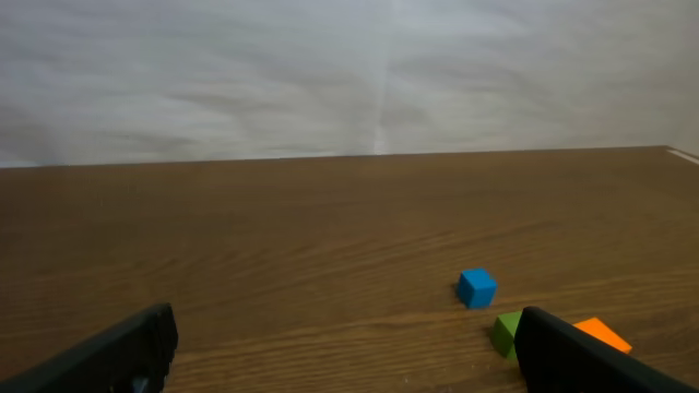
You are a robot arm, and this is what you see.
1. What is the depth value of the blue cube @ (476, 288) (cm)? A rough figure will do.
About 34 centimeters.
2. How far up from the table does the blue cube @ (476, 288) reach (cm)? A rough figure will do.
About 3 centimeters.
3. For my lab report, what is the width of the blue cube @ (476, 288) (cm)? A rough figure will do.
About 4 centimeters.
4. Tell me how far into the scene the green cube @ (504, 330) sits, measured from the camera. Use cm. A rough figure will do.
About 30 centimeters.
